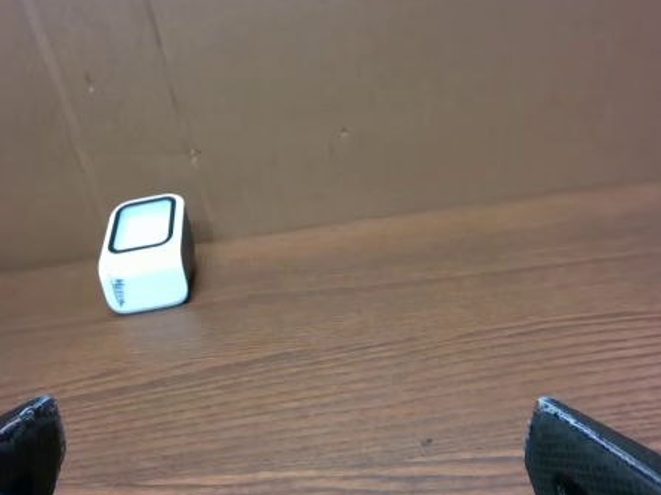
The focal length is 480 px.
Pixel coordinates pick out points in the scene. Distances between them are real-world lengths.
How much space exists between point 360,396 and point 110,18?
48.7 centimetres

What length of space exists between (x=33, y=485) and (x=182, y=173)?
557mm

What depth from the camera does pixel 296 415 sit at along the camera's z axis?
0.34 meters

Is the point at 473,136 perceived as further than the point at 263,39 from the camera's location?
Yes

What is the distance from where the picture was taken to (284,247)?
0.60 metres

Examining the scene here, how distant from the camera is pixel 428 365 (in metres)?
0.37

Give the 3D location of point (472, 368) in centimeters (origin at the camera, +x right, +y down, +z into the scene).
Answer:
(10.4, 9.0, 36.4)

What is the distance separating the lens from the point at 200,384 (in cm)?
38.4

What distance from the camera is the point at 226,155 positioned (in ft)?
1.95

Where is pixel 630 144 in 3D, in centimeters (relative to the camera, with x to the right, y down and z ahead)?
(35.5, -12.3, 59.7)

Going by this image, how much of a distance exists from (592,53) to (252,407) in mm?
519

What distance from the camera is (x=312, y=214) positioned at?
631 millimetres

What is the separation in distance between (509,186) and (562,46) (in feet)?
0.54

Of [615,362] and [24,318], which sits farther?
[24,318]

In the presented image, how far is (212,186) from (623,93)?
1.630 ft

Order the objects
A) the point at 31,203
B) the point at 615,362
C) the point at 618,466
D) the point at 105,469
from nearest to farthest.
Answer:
1. the point at 618,466
2. the point at 105,469
3. the point at 615,362
4. the point at 31,203

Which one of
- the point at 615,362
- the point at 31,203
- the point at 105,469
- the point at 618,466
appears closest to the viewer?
the point at 618,466

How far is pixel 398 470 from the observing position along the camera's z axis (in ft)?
0.96

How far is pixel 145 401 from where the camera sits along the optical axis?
375mm

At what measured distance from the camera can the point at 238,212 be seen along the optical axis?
62.7 centimetres

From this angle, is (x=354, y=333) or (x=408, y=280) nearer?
(x=354, y=333)

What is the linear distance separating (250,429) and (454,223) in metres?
0.36

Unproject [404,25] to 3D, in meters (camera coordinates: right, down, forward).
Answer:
(0.080, -0.244, 0.533)
